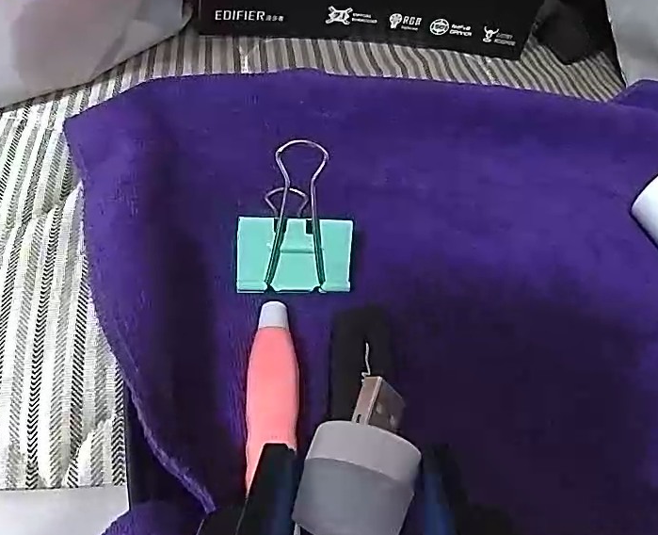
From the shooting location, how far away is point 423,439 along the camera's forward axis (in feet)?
0.604

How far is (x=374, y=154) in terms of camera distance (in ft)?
0.835

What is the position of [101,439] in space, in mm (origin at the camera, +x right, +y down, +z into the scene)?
(-75, 55, 173)

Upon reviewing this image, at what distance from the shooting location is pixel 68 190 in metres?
0.234

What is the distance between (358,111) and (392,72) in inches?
3.35

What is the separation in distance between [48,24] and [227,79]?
0.288ft

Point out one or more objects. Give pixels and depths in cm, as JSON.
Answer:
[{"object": "black stick", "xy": [365, 348], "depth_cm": 19.0}, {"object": "teal binder clip", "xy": [296, 251], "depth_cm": 20.7}, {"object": "grey USB plug-in light", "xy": [361, 476], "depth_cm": 10.4}, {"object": "purple towel", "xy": [488, 245], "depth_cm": 24.2}]

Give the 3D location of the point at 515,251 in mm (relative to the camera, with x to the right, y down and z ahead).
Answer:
(81, -8, 242)

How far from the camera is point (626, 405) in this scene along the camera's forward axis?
7.99 inches

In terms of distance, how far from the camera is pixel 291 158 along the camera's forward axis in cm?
24.4

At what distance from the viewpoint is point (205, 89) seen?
229 mm

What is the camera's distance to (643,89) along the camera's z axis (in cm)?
30.3

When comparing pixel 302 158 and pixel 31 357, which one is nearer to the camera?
pixel 31 357

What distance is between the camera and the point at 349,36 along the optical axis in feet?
1.089

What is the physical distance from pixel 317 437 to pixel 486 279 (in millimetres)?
139

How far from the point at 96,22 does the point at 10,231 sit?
106mm

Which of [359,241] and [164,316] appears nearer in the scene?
[164,316]

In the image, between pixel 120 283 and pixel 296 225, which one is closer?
pixel 120 283
